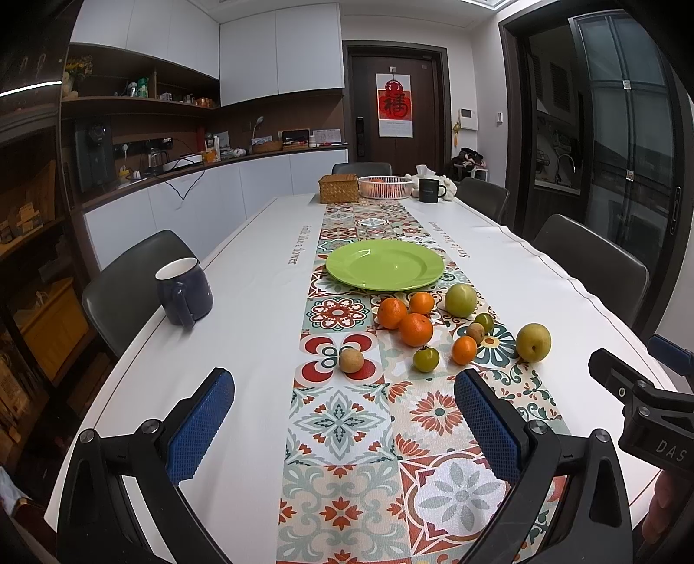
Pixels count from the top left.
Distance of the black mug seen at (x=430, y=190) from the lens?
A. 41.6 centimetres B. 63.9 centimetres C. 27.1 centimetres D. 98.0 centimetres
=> D. 98.0 centimetres
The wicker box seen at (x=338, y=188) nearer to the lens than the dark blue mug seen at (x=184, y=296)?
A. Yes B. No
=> B. No
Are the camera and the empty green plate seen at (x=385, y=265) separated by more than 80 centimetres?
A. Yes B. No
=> B. No
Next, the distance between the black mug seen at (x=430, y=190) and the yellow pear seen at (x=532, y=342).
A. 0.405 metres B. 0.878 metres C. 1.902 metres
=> B. 0.878 metres
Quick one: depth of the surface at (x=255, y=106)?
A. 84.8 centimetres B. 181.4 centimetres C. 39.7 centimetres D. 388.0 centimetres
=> B. 181.4 centimetres
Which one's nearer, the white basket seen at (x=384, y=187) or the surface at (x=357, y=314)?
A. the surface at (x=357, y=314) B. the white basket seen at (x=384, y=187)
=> A. the surface at (x=357, y=314)
